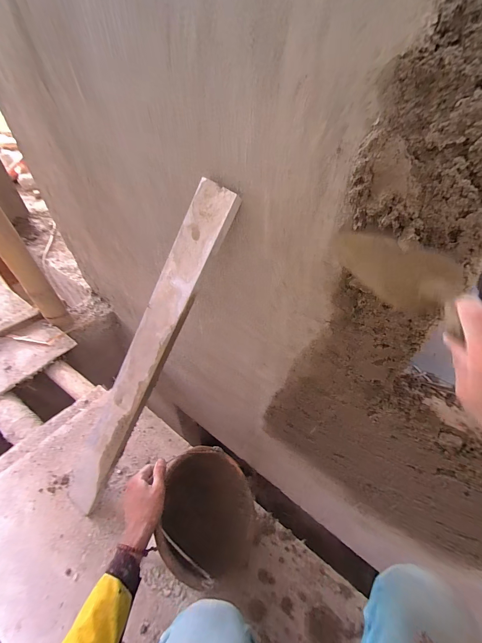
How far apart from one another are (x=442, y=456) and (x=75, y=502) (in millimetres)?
840

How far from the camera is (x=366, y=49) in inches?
10.25

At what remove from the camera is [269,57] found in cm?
31.3

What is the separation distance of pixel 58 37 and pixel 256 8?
0.46 m

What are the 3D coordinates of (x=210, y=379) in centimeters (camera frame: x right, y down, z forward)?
(-12.1, 22.7, 102.5)

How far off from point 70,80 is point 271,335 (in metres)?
0.70

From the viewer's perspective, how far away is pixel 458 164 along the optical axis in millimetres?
270

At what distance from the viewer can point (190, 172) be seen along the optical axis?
487 millimetres

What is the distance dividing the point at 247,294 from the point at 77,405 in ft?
2.39

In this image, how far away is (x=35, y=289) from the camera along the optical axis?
1.01m

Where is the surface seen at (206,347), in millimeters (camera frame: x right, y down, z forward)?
(-115, 87, 876)

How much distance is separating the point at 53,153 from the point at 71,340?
2.129 ft

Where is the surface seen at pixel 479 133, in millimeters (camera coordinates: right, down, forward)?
(229, -179, 249)

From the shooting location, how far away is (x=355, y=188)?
32.9 cm

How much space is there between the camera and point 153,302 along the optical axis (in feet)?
1.67

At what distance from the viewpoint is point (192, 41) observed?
0.35 m

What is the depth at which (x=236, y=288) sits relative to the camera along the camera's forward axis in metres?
0.59

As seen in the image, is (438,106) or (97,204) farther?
(97,204)

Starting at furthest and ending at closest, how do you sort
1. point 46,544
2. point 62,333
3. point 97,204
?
point 62,333 > point 97,204 > point 46,544

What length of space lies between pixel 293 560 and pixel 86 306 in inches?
49.74

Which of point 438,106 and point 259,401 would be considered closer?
point 438,106

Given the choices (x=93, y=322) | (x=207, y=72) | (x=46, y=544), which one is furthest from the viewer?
(x=93, y=322)

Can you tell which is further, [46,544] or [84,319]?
[84,319]
